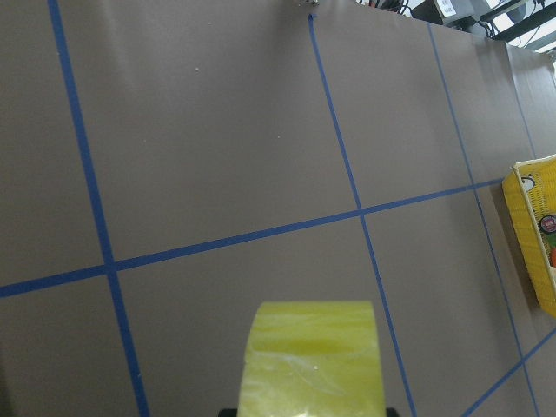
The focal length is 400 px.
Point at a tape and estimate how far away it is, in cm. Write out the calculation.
Pixel: (316, 356)
Endpoints: (244, 359), (380, 359)
Size in pixels = 380 − 244 = 136 px
Physical size ≈ 4.9 cm
Distance = focal length × physical size ÷ size in pixels = 400 × 4.9 ÷ 136 = 14.4 cm
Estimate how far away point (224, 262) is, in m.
0.499
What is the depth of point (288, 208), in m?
0.576
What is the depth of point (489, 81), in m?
1.065
